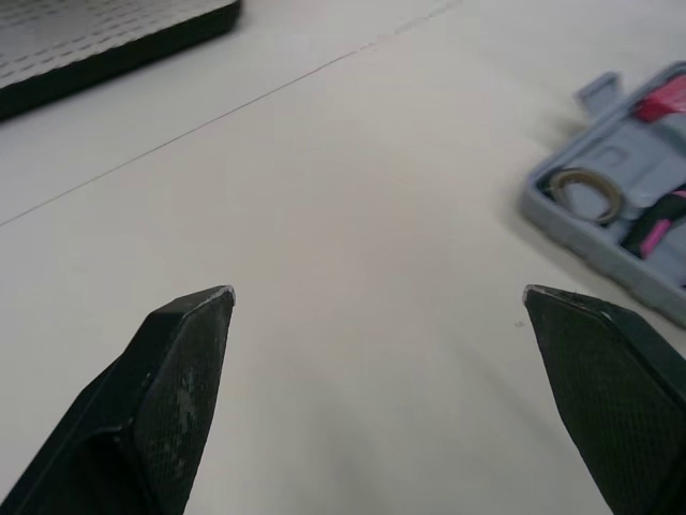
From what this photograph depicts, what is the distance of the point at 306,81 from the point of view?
0.331 metres

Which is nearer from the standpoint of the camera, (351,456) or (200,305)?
(200,305)

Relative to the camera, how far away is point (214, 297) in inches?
3.49

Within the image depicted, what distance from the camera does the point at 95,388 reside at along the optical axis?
0.061 m

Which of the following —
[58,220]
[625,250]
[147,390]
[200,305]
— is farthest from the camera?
[58,220]

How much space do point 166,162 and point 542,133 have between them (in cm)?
25.7

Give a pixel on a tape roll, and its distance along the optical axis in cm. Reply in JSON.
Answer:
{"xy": [584, 193], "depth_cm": 24.3}

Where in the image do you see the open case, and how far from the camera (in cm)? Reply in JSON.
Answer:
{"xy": [584, 245], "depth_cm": 22.1}

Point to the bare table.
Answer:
(354,171)

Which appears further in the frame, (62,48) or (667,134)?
(62,48)

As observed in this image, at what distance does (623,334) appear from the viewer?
0.069 meters

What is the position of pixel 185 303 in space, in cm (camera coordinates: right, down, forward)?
(-3.1, 0.8, 8.3)

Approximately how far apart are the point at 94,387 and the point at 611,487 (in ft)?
0.275

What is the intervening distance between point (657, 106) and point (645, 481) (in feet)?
0.998

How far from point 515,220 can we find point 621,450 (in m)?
0.193

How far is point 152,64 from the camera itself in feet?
1.134

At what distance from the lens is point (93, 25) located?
34.5 cm

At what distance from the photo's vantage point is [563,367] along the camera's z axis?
8.6 cm

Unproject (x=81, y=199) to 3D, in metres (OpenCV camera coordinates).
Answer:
(-0.166, -0.038, 0.264)

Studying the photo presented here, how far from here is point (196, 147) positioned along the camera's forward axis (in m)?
0.289
